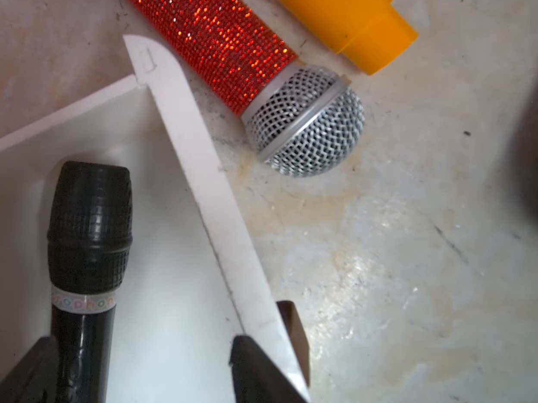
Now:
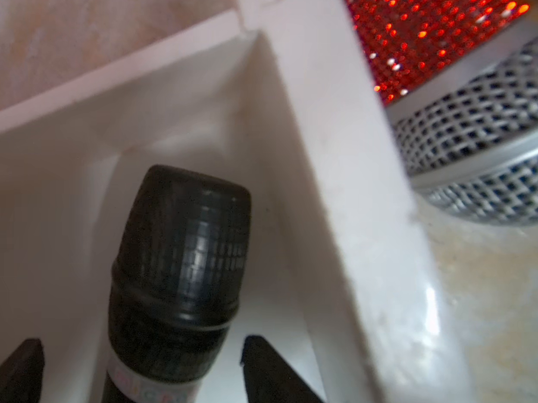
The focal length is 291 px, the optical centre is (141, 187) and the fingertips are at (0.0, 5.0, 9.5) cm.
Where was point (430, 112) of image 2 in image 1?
[257, 116]
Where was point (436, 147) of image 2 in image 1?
[262, 135]
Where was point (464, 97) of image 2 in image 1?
[268, 106]
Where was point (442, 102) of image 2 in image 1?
[261, 110]
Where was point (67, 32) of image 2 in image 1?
[35, 78]
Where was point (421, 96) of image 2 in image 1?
[255, 108]
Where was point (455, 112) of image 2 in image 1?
[266, 115]
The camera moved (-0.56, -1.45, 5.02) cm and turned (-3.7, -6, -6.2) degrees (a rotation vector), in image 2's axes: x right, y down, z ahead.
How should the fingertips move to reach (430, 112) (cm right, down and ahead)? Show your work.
Same point in image 1: (257, 116)
Lens distortion: small
Corrected for the turn = (257, 116) rotated by (3.7, 6, 6.2) degrees = (305, 107)
Disparity in x = 305 - 430 = -125 px
Pixels from centre = 305 - 141 = 164 px
Depth = (focal length * move right - pixels from centre * move ahead) / disparity = (291 * (-0.56) - 164 * 5.02) / (-125) = (-162.96 - 823.28) / (-125) = -986.24 / (-125) = 7.9 cm
Right of the camera = (x - centre x) * depth / focal length = (430 - 141) * 7.9 / 291 = 7.8 cm
Down from the camera = (y - centre y) * depth / focal length = (112 - 187) * 7.9 / 291 = -2.0 cm
Offset = (right, down, depth) - fingertips = (7.8, -2.0, 7.9) - (0.0, 5.0, 9.5) = (7.8, -7.0, -1.6) cm
Between the fingers? no
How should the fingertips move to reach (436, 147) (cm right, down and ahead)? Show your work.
Same point in image 1: (262, 135)
Lens distortion: small
Corrected for the turn = (262, 135) rotated by (3.7, 6, 6.2) degrees = (308, 128)
Disparity in x = 308 - 436 = -128 px
Pixels from centre = 308 - 141 = 167 px
Depth = (focal length * move right - pixels from centre * move ahead) / disparity = (291 * (-0.56) - 167 * 5.02) / (-128) = (-162.96 - 838.34) / (-128) = -1001.3 / (-128) = 7.8 cm
Right of the camera = (x - centre x) * depth / focal length = (436 - 141) * 7.8 / 291 = 7.9 cm
Down from the camera = (y - centre y) * depth / focal length = (147 - 187) * 7.8 / 291 = -1.1 cm
Offset = (right, down, depth) - fingertips = (7.9, -1.1, 7.8) - (0.0, 5.0, 9.5) = (7.9, -6.1, -1.7) cm
Between the fingers? no
